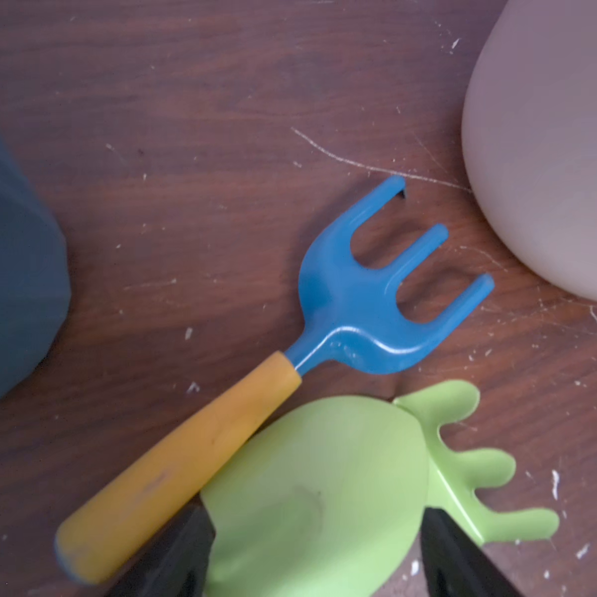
[INFO] range to the blue fork located at x=358, y=330 (inches): 5.8
[INFO] side offset from the gripper to the blue fork located at x=358, y=330 (inches; use signs: + is left): -0.8
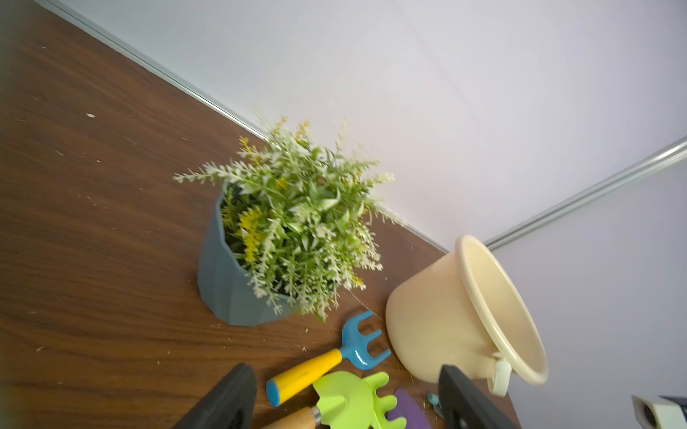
[INFO] range to the cream plastic bucket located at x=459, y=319 (inches): 13.0
[INFO] side offset from the gripper to the cream plastic bucket (inches; count left as positive): -6.2
